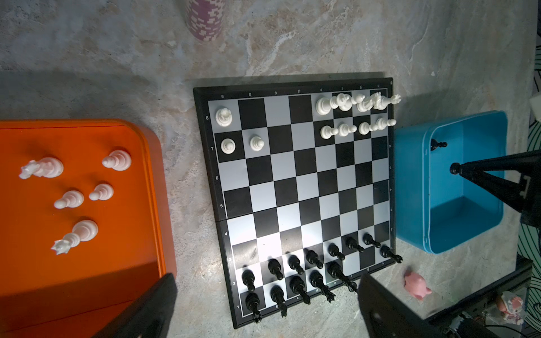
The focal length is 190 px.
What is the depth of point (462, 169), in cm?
28.8
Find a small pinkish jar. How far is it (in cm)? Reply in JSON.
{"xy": [205, 20], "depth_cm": 17.9}
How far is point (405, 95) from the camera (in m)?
0.310
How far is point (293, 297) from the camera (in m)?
0.268
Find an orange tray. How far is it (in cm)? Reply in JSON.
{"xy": [132, 248], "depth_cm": 21.2}
